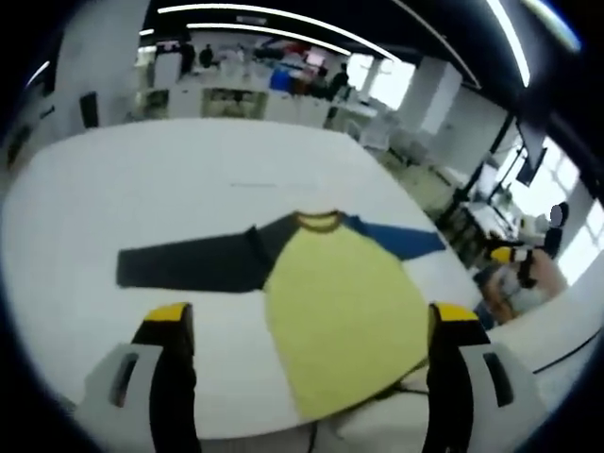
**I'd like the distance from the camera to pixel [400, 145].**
3188 mm

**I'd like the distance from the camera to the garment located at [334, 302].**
360 mm

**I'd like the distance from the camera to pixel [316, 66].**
4027 mm

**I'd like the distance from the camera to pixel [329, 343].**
297 mm

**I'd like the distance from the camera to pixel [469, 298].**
461 mm

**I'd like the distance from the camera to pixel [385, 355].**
297 mm

